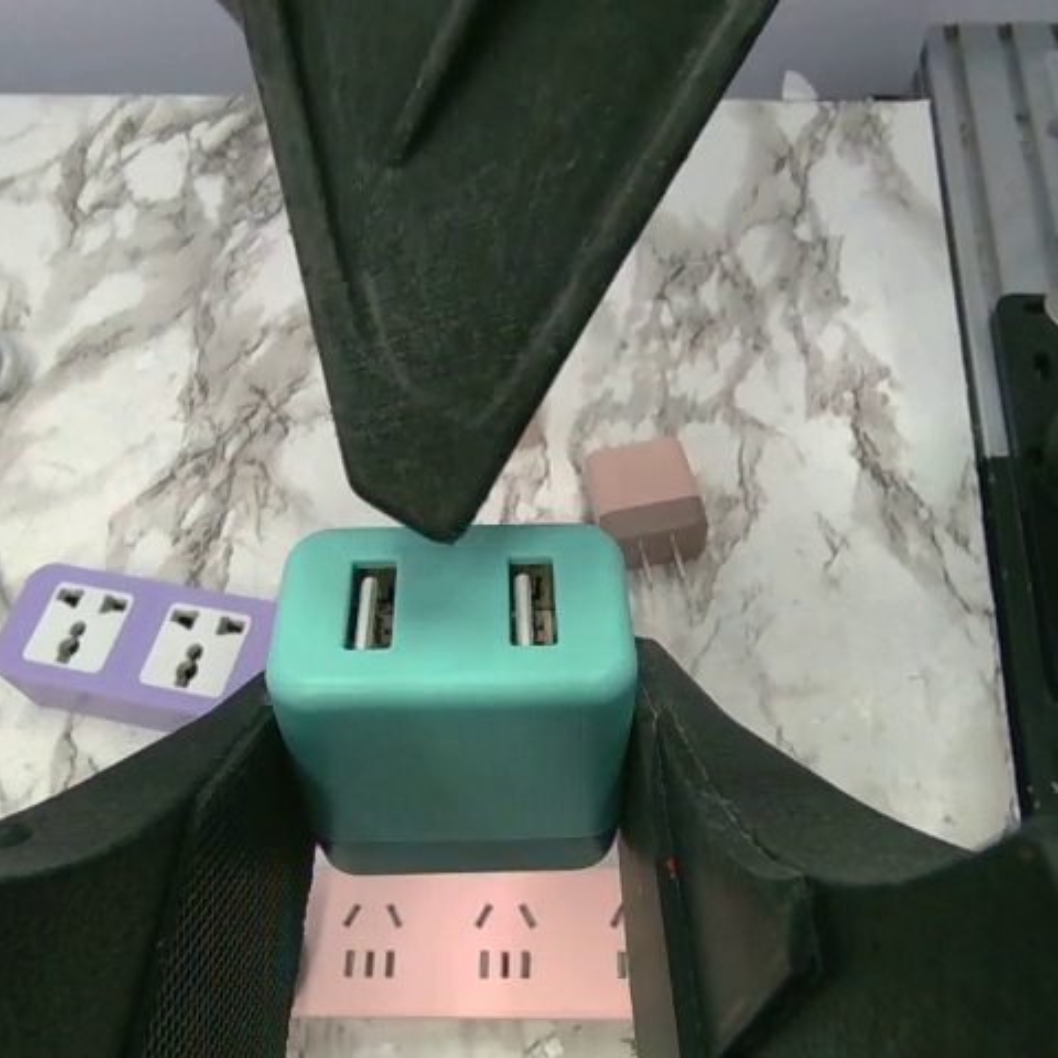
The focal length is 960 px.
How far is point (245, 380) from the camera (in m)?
0.460
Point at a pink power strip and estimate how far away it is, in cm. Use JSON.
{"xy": [430, 946], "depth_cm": 29.5}
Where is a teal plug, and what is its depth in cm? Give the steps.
Pixel: (450, 666)
Edge pixels: (270, 698), (633, 698)
Span in pixels = 633 - 270 = 363 px
Real span ~ 3.8 cm
Depth = focal length * real span / span in pixels = 960 * 3.8 / 363 = 10.0 cm
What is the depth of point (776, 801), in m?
0.084
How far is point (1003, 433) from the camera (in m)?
0.409
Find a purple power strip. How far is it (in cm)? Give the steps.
Pixel: (117, 649)
Edge pixels: (117, 719), (142, 578)
Span in pixels = sqrt((142 - 117)**2 + (719 - 578)**2) = 143 px
Real span ~ 5.4 cm
Depth = focal length * real span / span in pixels = 960 * 5.4 / 143 = 36.3 cm
